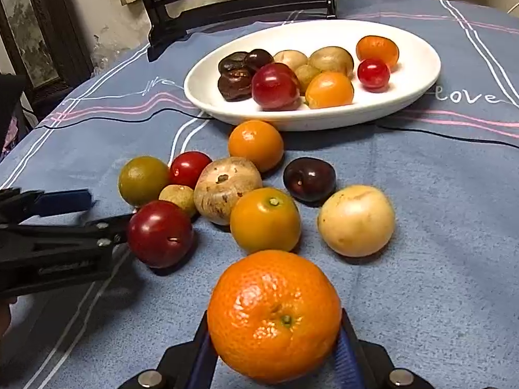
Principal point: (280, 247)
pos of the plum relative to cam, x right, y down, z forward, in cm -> (-6.4, -0.2, 16.6)
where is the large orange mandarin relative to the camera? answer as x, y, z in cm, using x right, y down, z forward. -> (-0.1, 2.3, 9.2)
